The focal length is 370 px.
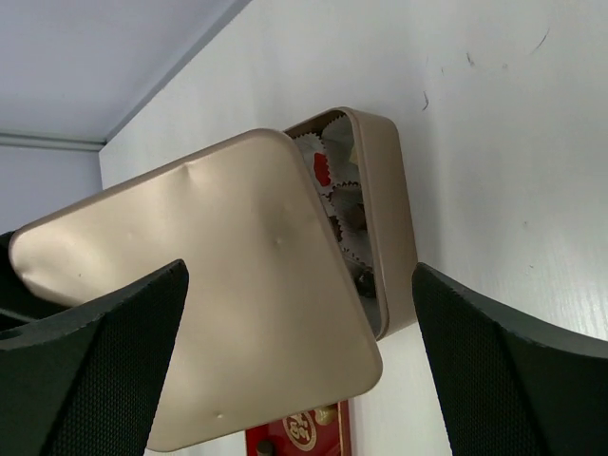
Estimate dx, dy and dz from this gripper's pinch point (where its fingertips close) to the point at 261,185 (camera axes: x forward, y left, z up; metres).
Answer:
(0.047, 0.020, 0.040)

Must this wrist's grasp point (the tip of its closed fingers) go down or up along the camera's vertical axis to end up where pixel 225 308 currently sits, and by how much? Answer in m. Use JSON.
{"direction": "down", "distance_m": 0.029}

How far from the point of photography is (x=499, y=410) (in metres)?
0.085

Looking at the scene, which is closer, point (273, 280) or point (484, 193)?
point (273, 280)

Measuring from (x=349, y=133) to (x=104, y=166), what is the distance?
73.6 cm

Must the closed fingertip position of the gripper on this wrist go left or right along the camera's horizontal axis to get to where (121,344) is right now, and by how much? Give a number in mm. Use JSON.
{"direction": "left", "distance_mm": 46}

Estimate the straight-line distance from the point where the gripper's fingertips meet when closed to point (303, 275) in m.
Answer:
0.063

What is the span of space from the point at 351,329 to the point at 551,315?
0.442 ft

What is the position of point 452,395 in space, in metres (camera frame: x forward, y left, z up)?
(0.111, -0.044, -0.051)

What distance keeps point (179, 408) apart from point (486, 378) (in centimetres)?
21.6

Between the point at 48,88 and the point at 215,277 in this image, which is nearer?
the point at 215,277

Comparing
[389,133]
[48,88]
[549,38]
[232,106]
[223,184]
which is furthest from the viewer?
[48,88]

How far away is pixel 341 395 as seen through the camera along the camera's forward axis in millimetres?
236

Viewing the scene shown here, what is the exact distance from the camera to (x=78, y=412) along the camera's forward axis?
0.079 metres

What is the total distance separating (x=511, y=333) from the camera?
8.1 cm

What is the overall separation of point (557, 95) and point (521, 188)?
0.061 meters

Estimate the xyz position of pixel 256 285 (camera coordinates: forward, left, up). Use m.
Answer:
(0.214, 0.028, -0.033)

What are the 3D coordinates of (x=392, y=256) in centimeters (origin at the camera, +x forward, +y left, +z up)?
(28.2, -6.6, -2.2)

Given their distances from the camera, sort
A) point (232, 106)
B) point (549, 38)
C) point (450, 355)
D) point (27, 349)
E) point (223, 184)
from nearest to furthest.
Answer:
point (27, 349)
point (450, 355)
point (223, 184)
point (549, 38)
point (232, 106)

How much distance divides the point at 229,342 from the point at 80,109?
0.682m

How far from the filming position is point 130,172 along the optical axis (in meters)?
0.733

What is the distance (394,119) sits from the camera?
31.3cm

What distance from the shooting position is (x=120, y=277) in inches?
8.31

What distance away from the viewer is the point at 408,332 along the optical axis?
31.7cm

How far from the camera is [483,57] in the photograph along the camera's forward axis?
26.0 cm

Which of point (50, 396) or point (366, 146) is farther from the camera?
point (366, 146)

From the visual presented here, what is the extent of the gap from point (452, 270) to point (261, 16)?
1.152ft
